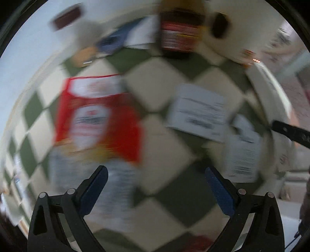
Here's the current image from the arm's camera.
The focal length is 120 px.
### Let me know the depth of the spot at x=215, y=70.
Roughly 16.9 cm from the viewpoint.

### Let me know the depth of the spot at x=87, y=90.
Roughly 15.7 cm from the viewpoint.

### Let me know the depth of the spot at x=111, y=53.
Roughly 17.0 cm from the viewpoint.

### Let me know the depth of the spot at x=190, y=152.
Roughly 14.3 cm from the viewpoint.

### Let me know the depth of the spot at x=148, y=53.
Roughly 17.2 cm from the viewpoint.

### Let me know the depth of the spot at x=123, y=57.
Roughly 16.9 cm from the viewpoint.

